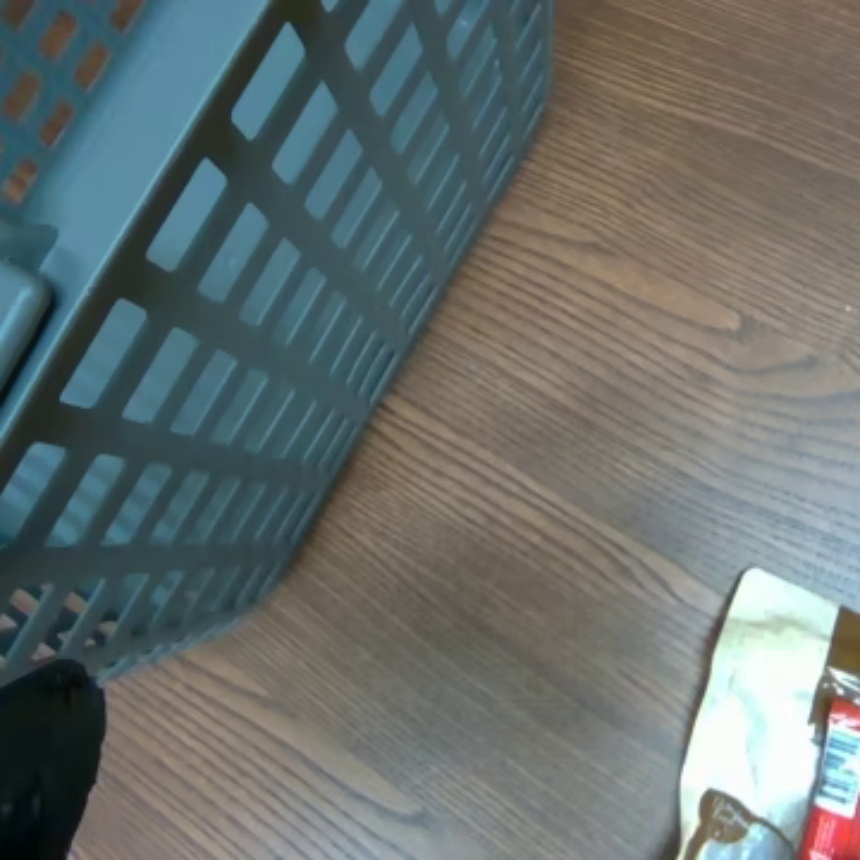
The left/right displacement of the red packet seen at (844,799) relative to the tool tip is 0.141 metres right.
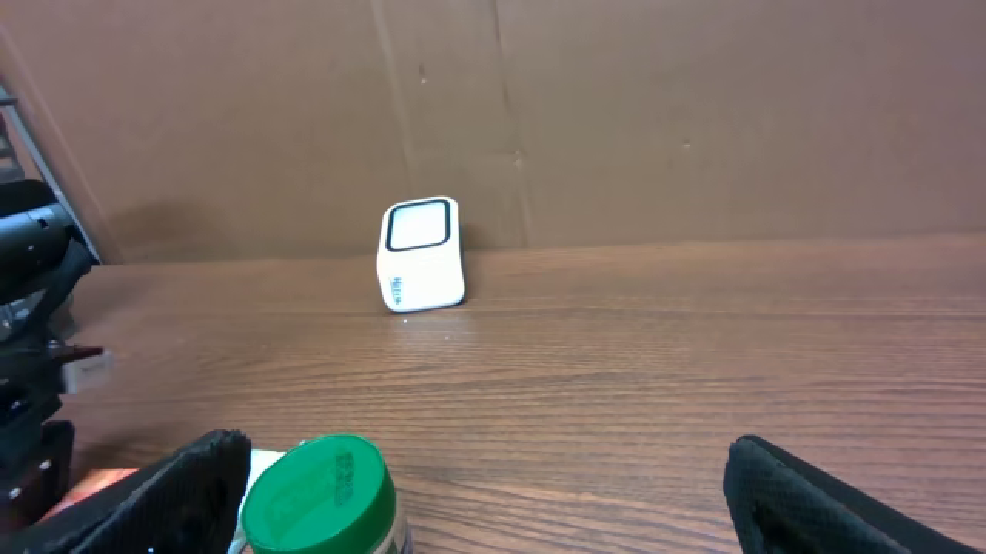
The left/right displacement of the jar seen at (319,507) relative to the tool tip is 0.075 metres left.
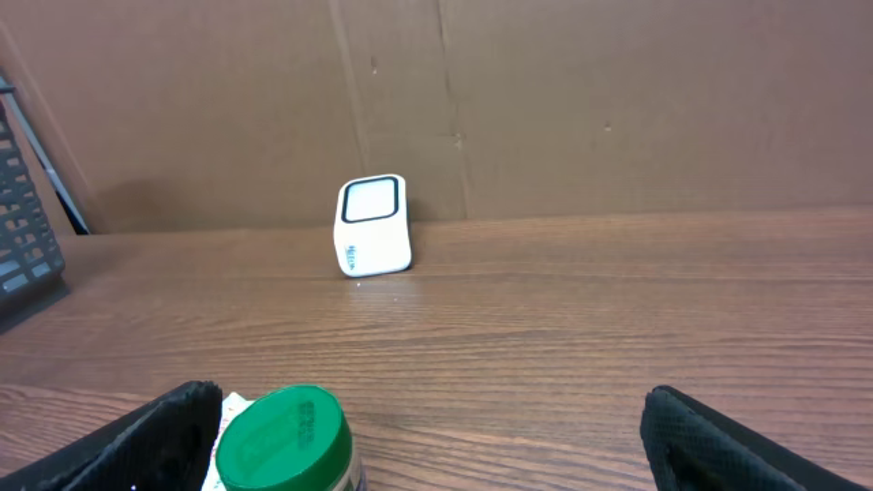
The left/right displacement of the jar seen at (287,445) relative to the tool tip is 0.073 metres left.
